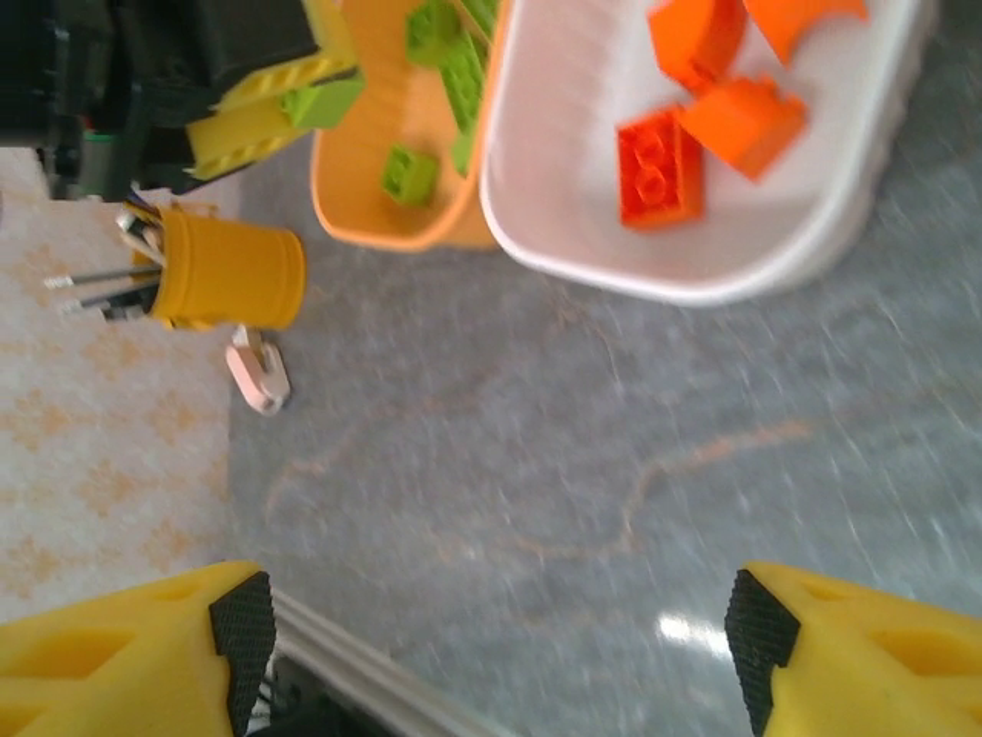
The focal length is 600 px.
Input: Seen by the camera, which item is not farther left, the lime green lego @ (410, 175) or the orange lego @ (660, 154)?
Output: the orange lego
Input: Were both items moved onto the same ray from the camera without changing their distances, which would be the occluded one, the orange lego @ (660, 154) or the lime green lego @ (410, 175)?
Output: the lime green lego
Input: If an outpainting tool extended the scene outward past the lime green lego @ (410, 175), away from the orange lego @ (660, 154), which border would grow, right or left?
Output: left
